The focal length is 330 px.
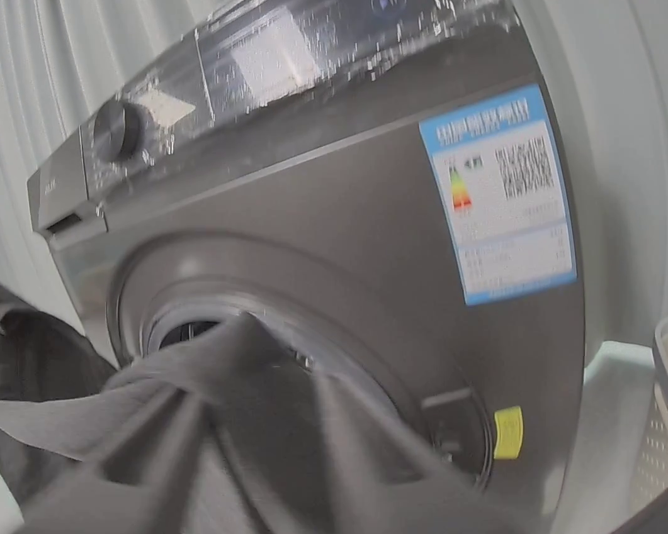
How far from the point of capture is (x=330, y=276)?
0.229 metres

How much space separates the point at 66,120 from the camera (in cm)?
86.3

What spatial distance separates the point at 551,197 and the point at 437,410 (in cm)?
17.5

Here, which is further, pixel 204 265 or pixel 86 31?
pixel 86 31

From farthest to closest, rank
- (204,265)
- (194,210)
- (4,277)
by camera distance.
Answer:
1. (4,277)
2. (204,265)
3. (194,210)

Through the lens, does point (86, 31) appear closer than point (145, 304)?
No

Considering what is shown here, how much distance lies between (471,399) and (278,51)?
269 mm

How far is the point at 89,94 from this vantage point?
0.815 metres

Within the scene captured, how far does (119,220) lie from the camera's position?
27.5cm

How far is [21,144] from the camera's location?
1.050 meters

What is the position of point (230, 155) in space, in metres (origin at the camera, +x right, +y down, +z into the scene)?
(-0.069, -0.075, 0.204)

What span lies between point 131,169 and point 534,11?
76.5cm

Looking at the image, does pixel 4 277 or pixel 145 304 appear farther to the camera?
pixel 4 277

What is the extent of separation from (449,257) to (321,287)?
90mm

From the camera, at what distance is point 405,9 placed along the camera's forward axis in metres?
0.134

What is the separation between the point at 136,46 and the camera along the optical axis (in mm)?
729

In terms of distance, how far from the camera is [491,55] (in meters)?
0.140

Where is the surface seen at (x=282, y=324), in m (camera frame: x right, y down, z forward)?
(-0.040, 0.047, 0.266)

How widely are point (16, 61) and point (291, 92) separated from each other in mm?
1816

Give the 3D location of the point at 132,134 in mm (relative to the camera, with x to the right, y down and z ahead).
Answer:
(-161, -103, 215)

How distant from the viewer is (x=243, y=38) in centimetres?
16.8

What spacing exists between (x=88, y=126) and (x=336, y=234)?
276 millimetres

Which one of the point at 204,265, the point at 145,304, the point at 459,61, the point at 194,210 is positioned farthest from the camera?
the point at 145,304
